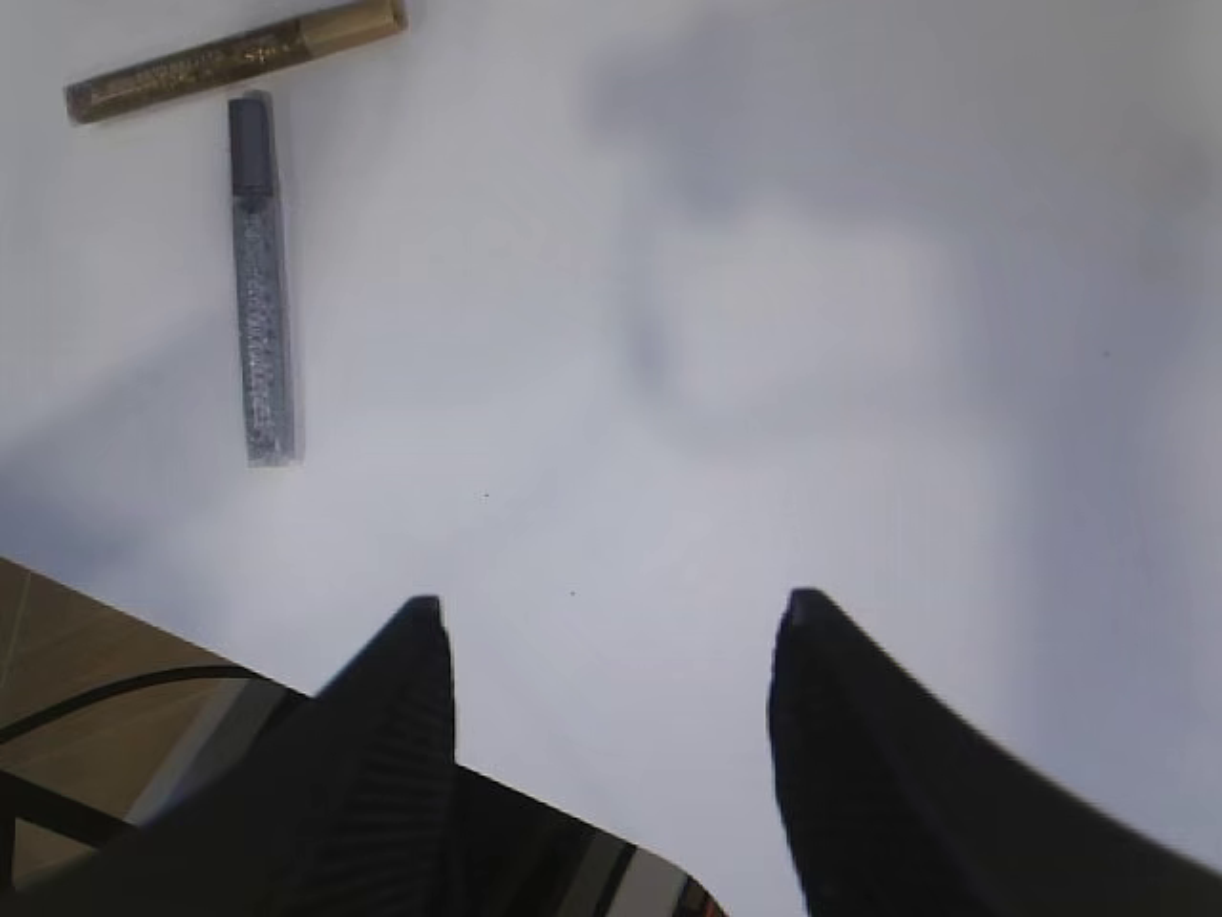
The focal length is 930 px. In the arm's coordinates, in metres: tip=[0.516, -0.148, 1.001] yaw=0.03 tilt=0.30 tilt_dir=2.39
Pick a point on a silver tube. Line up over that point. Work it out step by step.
Silver tube: pixel (264, 304)
Spot straight below the gripper: (723, 369)
Offset right in the image: about -0.166 m
Offset up in the image: about 0.019 m
Image right, in the arm's axes = (cos(yaw), sin(yaw)) = (cos(0.03), sin(0.03)) = (1.000, 0.030)
Image up, in the arm's axes = (-sin(yaw), cos(yaw)) = (-0.030, 1.000)
Move = offset right * image right + offset up * image up = -0.166 * (1.000, 0.030) + 0.019 * (-0.030, 1.000) = (-0.167, 0.014) m
Goal = tip + move = (0.516, -0.148) + (-0.167, 0.014) = (0.349, -0.134) m
Length of the move = sqrt((-0.167)^2 + 0.014^2) = 0.168 m
Lined up already (within 0.02 m)? 0.168 >= 0.02, so no
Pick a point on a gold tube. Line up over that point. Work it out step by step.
Gold tube: pixel (231, 62)
Spot straight below the gripper: (723, 369)
Offset right in the image: about -0.173 m
Offset up in the image: about 0.102 m
Image right, in the arm's axes = (cos(yaw), sin(yaw)) = (cos(0.03), sin(0.03)) = (1.000, 0.030)
Image up, in the arm's axes = (-sin(yaw), cos(yaw)) = (-0.030, 1.000)
Move = offset right * image right + offset up * image up = -0.173 * (1.000, 0.030) + 0.102 * (-0.030, 1.000) = (-0.176, 0.097) m
Goal = tip + move = (0.516, -0.148) + (-0.176, 0.097) = (0.340, -0.051) m
Length of the move = sqrt((-0.176)^2 + 0.097^2) = 0.201 m
Lined up already (within 0.02 m)? 0.201 >= 0.02, so no
